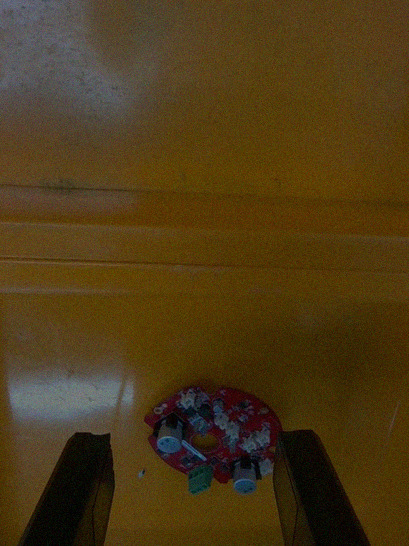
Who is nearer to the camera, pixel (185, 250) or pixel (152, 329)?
Pixel (185, 250)

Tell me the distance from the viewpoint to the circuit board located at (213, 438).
256mm

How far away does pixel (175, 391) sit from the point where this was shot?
244mm

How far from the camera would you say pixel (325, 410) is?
258mm

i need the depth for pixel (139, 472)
267mm

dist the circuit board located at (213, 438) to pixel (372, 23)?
262mm

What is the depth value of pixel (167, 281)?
149mm

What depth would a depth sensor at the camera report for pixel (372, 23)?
179mm

